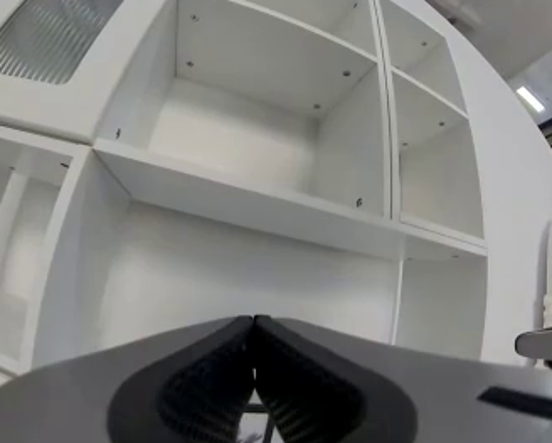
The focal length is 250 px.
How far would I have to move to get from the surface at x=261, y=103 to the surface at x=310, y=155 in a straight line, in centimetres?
That's roughly 18.0 cm.

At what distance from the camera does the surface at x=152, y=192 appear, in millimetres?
It's roughly 380 mm from the lens.

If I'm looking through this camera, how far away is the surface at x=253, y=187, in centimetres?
29.0 cm, roughly.

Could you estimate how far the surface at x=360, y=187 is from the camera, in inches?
It's about 16.7 in away.

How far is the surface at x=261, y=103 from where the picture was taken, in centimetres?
Roughly 59.2 cm from the viewpoint.

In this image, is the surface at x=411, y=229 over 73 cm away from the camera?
No.

